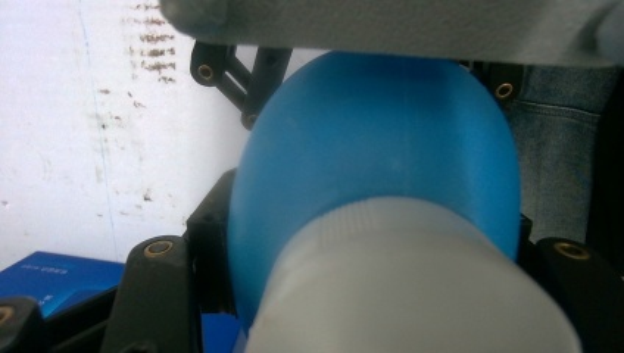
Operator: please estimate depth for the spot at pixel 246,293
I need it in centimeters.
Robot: It's 8.8 centimeters away.
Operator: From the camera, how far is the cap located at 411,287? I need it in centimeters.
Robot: Somewhere near 5.2 centimeters.
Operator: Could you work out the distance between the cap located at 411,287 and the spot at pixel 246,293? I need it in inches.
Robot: That's roughly 2.0 inches.
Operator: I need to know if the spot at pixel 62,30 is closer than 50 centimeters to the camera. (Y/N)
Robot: Y
